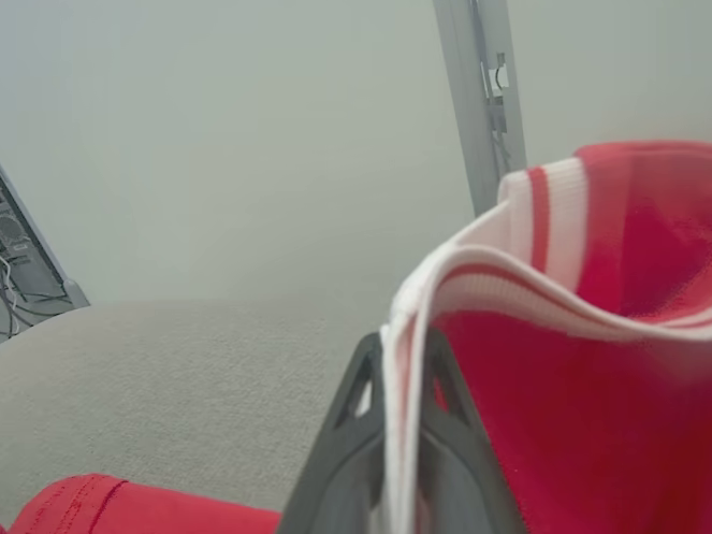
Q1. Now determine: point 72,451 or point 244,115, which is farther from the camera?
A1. point 244,115

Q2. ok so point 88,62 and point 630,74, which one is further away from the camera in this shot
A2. point 88,62

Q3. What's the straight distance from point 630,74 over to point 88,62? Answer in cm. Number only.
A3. 80.1

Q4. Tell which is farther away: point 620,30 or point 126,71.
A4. point 126,71

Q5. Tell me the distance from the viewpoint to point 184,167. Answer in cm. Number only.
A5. 89.6

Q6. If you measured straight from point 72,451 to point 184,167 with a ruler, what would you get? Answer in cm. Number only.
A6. 60.6

